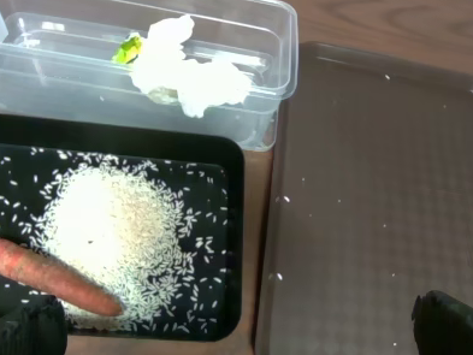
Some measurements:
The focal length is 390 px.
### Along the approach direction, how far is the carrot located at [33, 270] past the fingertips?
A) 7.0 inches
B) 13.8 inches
A)

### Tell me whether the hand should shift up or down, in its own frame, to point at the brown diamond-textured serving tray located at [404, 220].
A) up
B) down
B)

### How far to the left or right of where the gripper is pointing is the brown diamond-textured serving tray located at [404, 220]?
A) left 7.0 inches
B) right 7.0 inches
B)

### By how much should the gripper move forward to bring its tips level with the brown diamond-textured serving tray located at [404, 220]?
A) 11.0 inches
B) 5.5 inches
A)

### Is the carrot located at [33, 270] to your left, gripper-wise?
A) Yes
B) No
A)

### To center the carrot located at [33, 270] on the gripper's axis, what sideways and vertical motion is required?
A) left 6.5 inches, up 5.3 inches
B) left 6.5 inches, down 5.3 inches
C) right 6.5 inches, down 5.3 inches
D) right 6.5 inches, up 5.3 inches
B)

